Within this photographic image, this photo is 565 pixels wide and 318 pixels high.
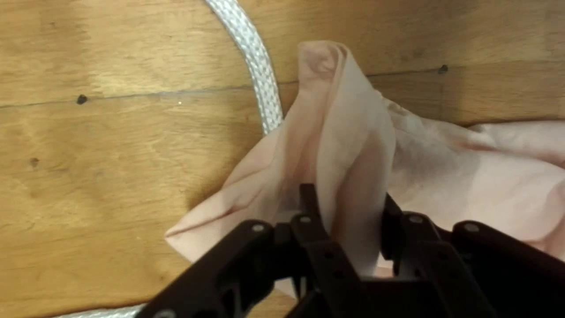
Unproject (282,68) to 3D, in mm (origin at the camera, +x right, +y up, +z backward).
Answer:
(-1, 55, -191)

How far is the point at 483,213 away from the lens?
20.3cm

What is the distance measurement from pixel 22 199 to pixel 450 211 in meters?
0.26

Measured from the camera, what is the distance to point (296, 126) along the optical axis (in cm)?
18.4

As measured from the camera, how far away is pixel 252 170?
192 millimetres

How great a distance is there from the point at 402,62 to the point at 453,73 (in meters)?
0.03

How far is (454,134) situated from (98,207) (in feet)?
0.74

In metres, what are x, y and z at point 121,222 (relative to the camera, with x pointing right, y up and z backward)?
(-0.103, -0.039, -0.205)

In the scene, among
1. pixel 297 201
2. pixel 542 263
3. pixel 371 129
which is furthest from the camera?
pixel 297 201

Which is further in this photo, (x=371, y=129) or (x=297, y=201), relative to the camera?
(x=297, y=201)

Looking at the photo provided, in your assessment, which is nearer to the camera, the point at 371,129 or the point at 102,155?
the point at 371,129

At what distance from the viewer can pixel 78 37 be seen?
0.18 m

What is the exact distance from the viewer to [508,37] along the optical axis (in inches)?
7.77

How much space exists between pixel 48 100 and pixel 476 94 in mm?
256

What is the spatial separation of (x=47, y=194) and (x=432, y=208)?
23.6 cm

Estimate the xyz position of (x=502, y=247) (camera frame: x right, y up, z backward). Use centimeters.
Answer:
(7.3, -2.9, -10.9)

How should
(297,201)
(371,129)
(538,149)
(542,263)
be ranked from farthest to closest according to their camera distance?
1. (538,149)
2. (297,201)
3. (371,129)
4. (542,263)

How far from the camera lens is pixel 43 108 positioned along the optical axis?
0.18 metres

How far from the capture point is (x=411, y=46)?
0.19 metres

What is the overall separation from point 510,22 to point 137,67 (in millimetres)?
222

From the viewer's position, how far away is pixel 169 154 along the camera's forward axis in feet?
0.65

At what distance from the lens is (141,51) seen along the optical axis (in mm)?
181
